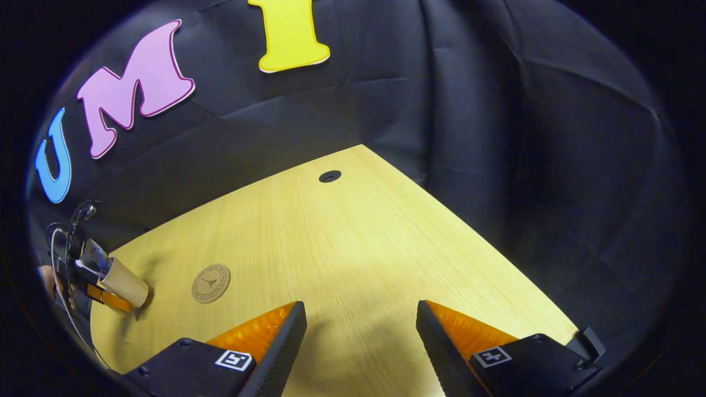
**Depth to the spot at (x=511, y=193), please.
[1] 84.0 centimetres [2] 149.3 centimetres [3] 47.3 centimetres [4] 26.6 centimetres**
3

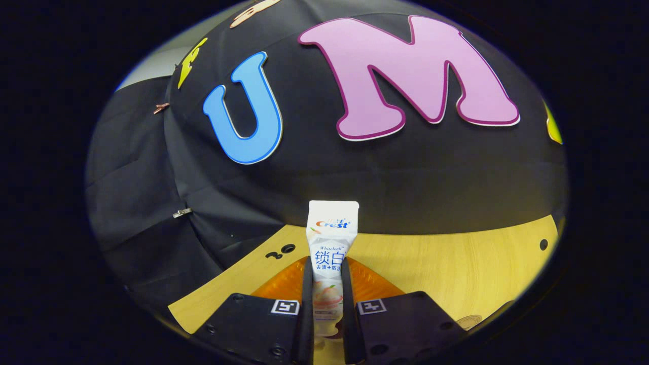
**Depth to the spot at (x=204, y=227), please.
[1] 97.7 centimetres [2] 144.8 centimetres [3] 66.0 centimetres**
3

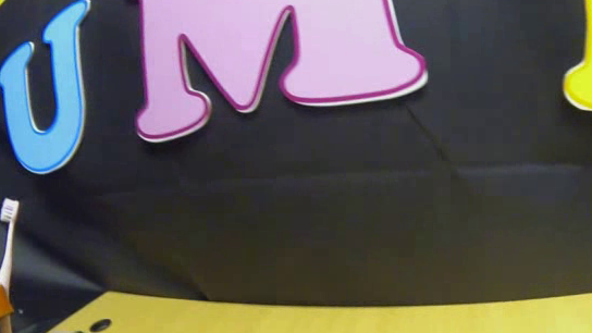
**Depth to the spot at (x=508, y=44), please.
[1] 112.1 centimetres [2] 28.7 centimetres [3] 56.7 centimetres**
2

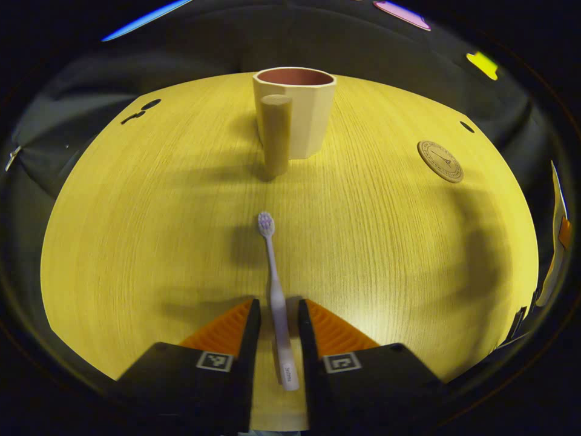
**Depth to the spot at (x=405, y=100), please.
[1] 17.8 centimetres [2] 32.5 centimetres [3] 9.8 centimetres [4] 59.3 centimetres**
2

